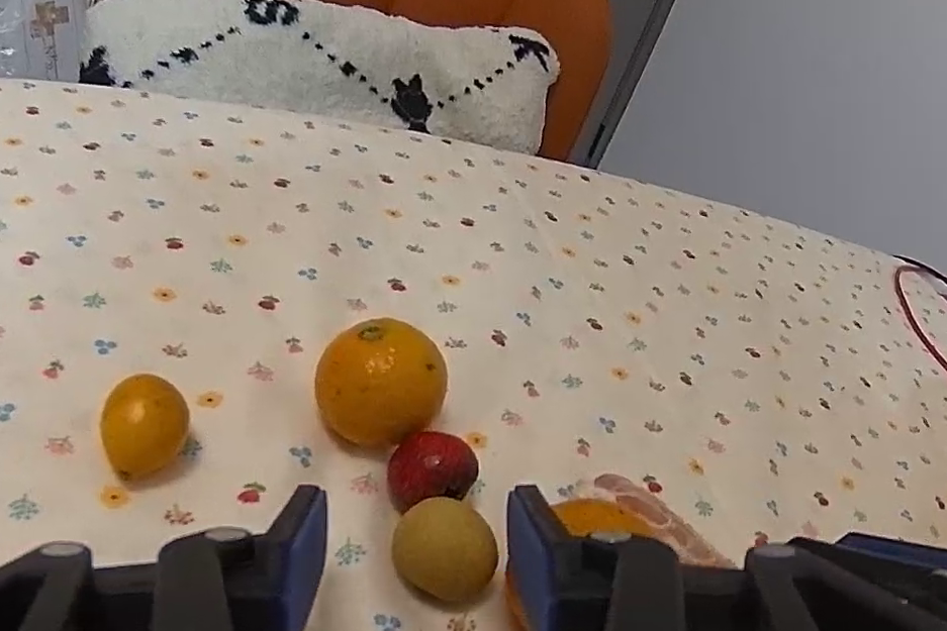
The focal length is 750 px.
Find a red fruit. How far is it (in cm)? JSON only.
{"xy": [432, 469], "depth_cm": 20.2}
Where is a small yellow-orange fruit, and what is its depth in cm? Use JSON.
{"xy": [144, 426], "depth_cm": 18.5}
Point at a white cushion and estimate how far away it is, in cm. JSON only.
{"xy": [320, 56], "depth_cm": 64.5}
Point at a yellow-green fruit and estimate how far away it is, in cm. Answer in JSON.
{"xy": [444, 547], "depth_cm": 18.3}
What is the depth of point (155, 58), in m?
0.57
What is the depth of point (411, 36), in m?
0.71
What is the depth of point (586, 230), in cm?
39.1
